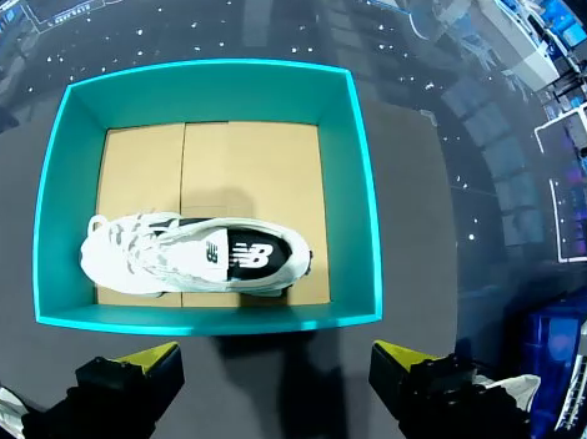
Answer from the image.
- gripper opening for the white sneaker at pixel (191, 255): 8 centimetres.
- range to the white sneaker at pixel (191, 255): 27 centimetres.
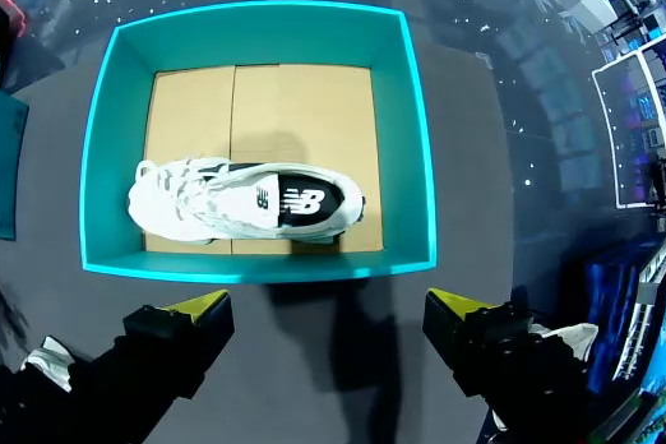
- gripper opening for the white laced sneaker at pixel (246, 199): 8 centimetres.
- range to the white laced sneaker at pixel (246, 199): 27 centimetres.
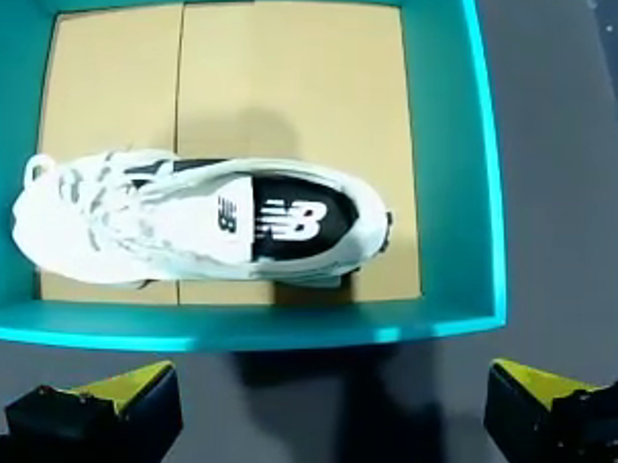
- gripper opening for the white shoe at pixel (200, 219): 8 centimetres.
- range to the white shoe at pixel (200, 219): 27 centimetres.
